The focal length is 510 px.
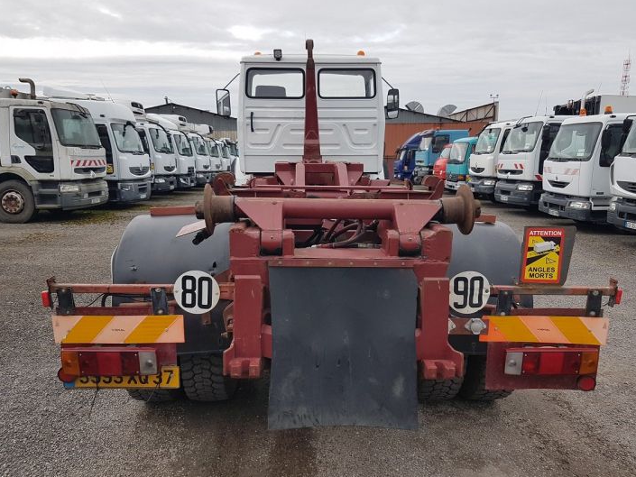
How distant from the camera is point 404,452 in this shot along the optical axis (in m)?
2.82

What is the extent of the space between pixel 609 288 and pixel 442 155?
18.7m

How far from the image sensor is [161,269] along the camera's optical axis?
114 inches

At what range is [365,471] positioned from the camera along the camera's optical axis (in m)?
2.66

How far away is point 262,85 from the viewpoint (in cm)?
630

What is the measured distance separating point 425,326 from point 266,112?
4499mm

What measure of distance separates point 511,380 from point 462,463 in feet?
1.97

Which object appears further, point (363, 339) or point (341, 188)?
point (341, 188)

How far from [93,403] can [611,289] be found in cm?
307

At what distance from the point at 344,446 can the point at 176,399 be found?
1.16 m

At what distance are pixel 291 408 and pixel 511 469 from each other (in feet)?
4.28

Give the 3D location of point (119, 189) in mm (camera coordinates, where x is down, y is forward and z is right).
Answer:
(-1341, 14161, -5462)

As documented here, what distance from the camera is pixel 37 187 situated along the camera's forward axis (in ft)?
37.0

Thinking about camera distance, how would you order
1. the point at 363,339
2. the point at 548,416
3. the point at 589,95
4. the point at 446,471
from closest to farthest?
the point at 363,339
the point at 446,471
the point at 548,416
the point at 589,95

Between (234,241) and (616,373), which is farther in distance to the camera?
(616,373)

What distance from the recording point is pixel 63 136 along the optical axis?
1118 cm

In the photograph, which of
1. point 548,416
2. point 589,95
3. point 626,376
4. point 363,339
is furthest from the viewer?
point 589,95

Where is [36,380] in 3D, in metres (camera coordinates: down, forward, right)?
(1.01, 3.67, -2.01)

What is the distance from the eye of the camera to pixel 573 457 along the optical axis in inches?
109

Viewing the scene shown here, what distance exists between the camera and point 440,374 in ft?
7.55

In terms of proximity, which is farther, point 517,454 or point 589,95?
point 589,95

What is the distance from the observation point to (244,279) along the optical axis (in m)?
2.27

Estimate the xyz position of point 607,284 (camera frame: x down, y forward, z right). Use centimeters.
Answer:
(57, 630, 357)
